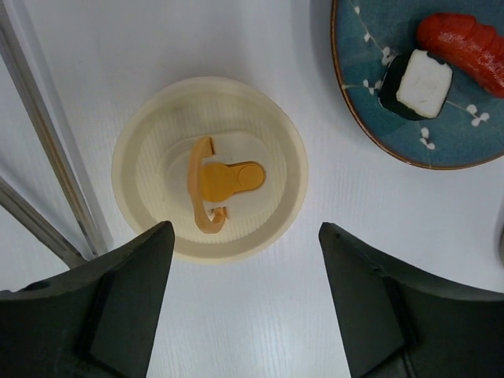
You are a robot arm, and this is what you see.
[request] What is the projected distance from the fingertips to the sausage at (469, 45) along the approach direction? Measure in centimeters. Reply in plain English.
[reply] In the pointing direction, the distance still to close between the jaws and the sausage at (469, 45) is 13.0 cm.
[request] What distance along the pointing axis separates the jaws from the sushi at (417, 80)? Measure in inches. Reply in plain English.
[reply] To be level with the sushi at (417, 80), the gripper must still advance 4.5 in.
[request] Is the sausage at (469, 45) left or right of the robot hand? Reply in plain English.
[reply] Measured against the claw, the sausage at (469, 45) lies right.
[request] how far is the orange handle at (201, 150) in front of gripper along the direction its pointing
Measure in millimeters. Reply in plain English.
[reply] Ignoring sideways offset, the orange handle at (201, 150) is ahead of the fingertips along the gripper's axis by 49 mm.
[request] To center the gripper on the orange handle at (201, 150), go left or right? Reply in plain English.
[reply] Relative to the gripper, the orange handle at (201, 150) is on the left.
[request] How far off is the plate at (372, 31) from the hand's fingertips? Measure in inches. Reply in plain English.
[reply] The plate at (372, 31) is located 6.8 in from the end effector's fingertips.
